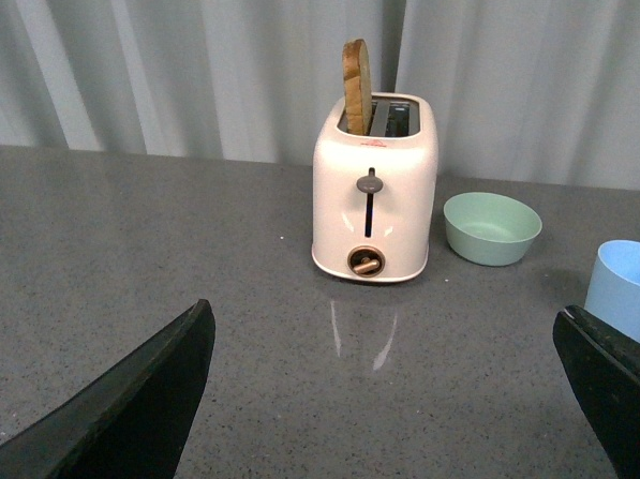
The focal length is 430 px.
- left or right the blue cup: right
